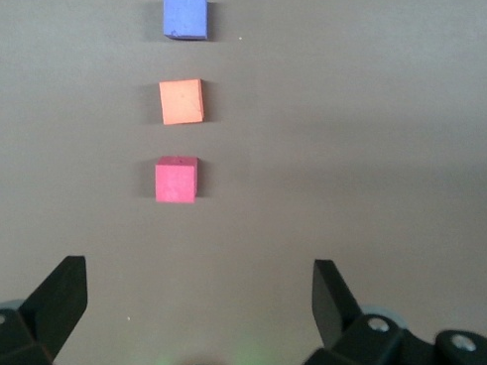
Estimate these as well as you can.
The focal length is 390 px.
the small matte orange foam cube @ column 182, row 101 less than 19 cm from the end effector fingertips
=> no
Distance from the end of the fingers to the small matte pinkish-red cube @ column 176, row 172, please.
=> about 16.9 in
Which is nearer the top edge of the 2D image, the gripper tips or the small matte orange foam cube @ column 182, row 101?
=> the small matte orange foam cube @ column 182, row 101
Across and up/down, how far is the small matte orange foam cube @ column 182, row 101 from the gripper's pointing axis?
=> left 2.0 in, then up 3.0 in
